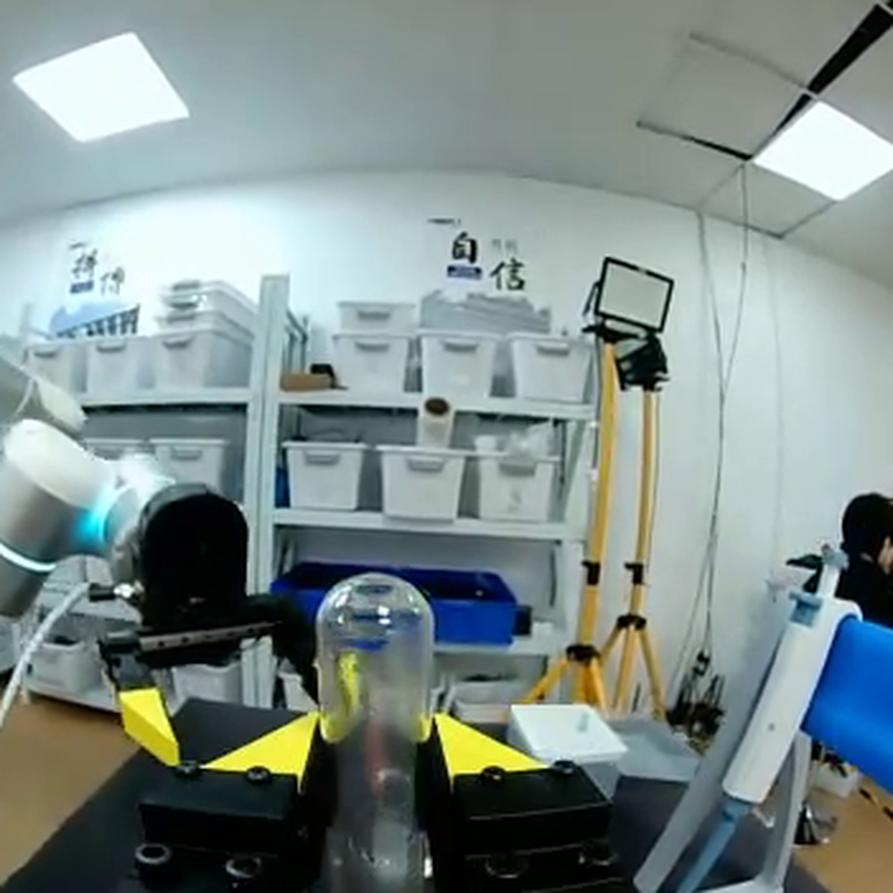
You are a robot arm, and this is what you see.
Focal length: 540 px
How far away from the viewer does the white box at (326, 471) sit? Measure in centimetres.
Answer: About 186 centimetres.
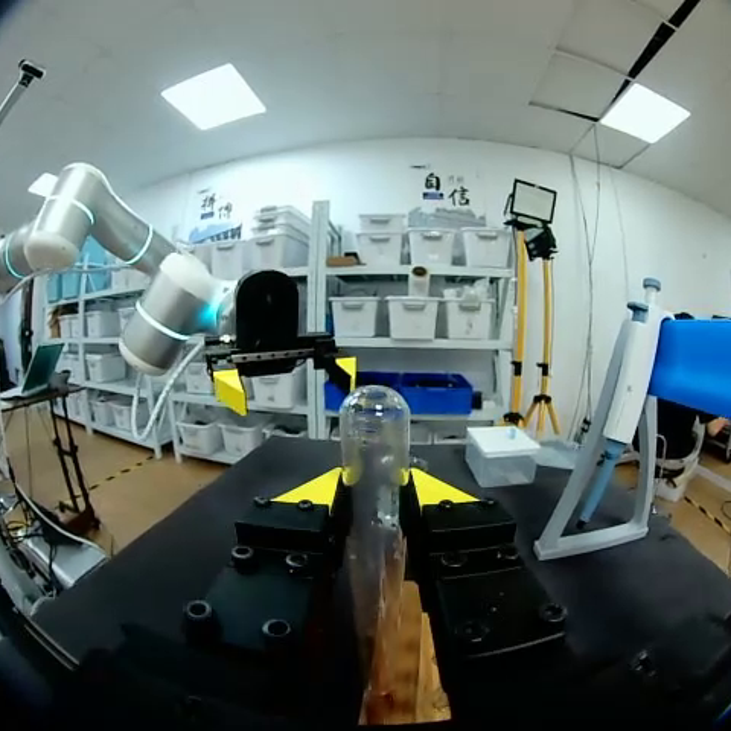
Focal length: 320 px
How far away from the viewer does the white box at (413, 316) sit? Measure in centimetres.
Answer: About 172 centimetres.
